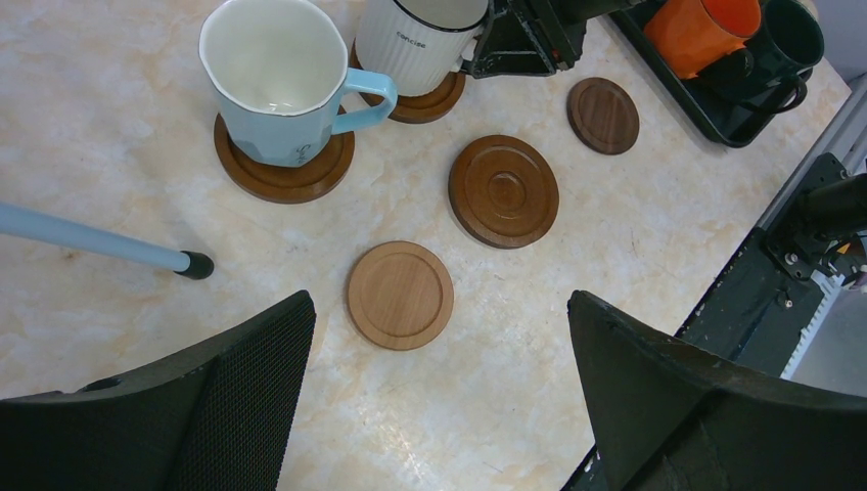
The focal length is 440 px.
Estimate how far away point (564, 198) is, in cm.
44.2
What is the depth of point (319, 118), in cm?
27.6
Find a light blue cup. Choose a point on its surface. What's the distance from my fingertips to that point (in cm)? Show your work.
Where the fingertips would meet: at (440, 303), depth: about 14.9 cm
Light blue cup: at (272, 48), depth: about 30.0 cm
Forward = object depth - fingertip depth = 30.0 - 14.9 = 15.1 cm
Right of the fingertips: about -11.5 cm
Down from the fingertips: about -15.4 cm
Distance = sqrt(forward^2 + right^2 + down^2) = sqrt(15.1^2 + (-11.5)^2 + (-15.4)^2) = 24.4 cm
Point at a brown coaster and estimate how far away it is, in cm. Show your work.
Location: (504, 194)
Edges: (462, 151), (544, 233)
Apparent size = sqrt((544 - 462)^2 + (233 - 151)^2) = 116 px
Physical size: about 10.8 cm
Depth = focal length * physical size / apparent size = 440 * 10.8 / 116 = 41.0 cm
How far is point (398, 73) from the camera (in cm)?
35.8
